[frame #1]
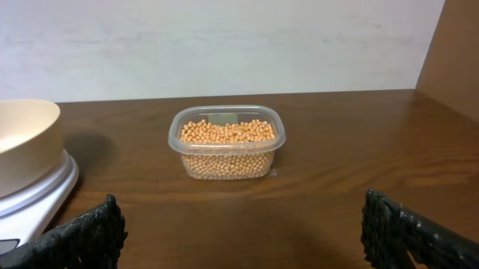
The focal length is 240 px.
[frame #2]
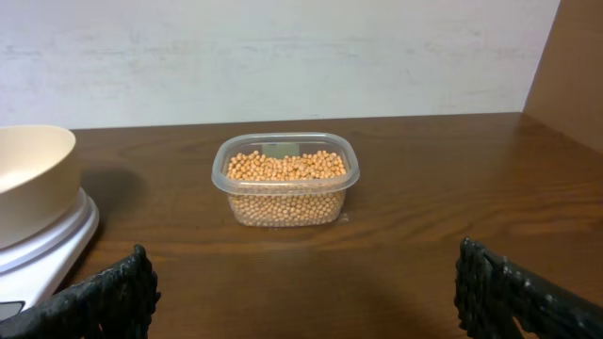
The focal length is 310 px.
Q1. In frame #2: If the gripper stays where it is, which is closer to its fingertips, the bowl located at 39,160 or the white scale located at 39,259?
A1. white scale

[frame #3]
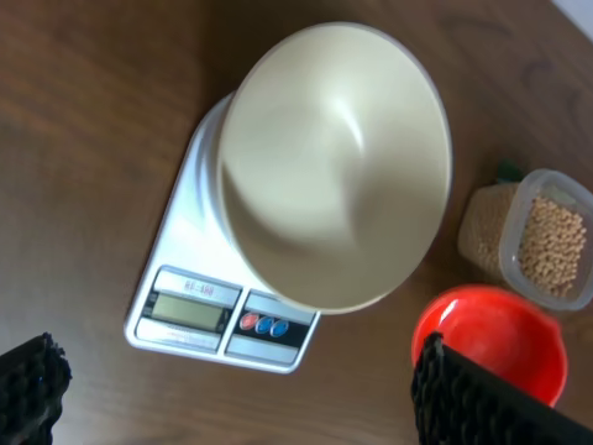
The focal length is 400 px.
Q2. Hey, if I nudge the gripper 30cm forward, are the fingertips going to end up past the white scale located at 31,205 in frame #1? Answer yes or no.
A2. yes

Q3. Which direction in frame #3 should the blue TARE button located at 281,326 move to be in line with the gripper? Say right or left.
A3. left

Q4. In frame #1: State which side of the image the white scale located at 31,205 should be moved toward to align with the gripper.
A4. right

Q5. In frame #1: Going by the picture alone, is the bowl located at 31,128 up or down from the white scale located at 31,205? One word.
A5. up

